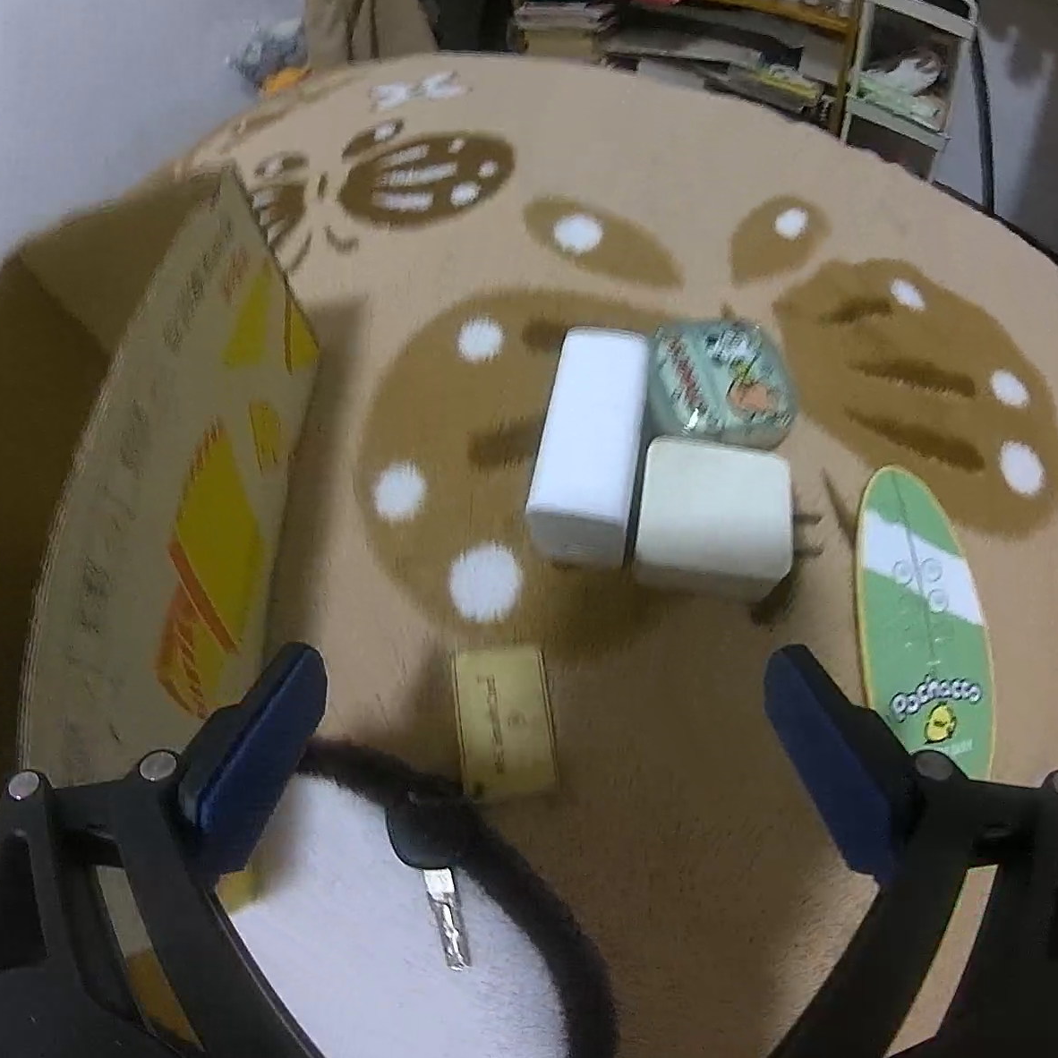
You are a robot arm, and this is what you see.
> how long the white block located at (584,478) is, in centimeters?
7.6 cm
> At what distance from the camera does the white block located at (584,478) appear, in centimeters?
15.3 cm
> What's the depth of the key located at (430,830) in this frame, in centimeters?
14.7 cm
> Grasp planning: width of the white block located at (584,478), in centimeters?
2.8 cm
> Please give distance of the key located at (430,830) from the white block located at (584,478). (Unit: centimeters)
11.9 cm
